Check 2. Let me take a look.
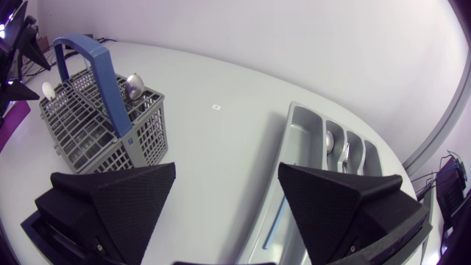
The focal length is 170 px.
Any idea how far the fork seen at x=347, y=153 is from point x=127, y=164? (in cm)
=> 44.7
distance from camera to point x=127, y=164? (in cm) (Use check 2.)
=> 17.6
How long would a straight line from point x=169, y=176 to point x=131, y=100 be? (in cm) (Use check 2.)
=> 13.0
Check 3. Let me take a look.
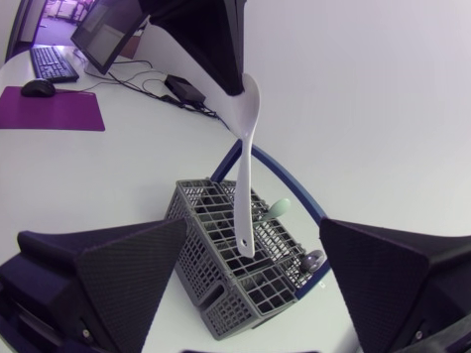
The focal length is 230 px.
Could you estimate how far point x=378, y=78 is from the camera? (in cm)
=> 55.4
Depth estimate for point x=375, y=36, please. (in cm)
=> 53.2
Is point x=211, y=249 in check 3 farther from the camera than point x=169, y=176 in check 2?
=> yes
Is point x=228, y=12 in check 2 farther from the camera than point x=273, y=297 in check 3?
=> yes
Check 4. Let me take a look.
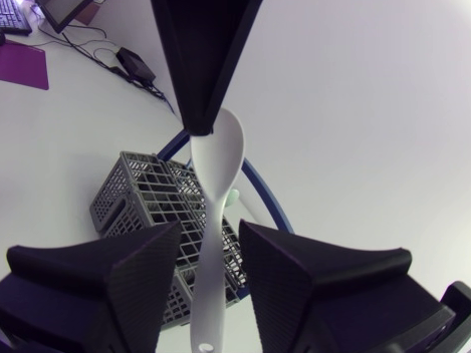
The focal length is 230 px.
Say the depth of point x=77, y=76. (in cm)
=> 50.7
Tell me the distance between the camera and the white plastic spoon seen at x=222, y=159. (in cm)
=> 11.2
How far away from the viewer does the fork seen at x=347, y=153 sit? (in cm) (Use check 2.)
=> 33.4
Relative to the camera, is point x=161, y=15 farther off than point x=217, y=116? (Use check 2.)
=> yes
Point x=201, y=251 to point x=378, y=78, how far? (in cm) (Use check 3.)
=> 69.1
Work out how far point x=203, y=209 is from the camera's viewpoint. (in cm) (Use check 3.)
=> 30.1
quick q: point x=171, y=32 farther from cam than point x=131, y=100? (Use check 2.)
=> yes
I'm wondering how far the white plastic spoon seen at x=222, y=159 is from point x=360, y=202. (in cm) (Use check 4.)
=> 64.7
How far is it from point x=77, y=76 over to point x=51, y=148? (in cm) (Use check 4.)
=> 35.4
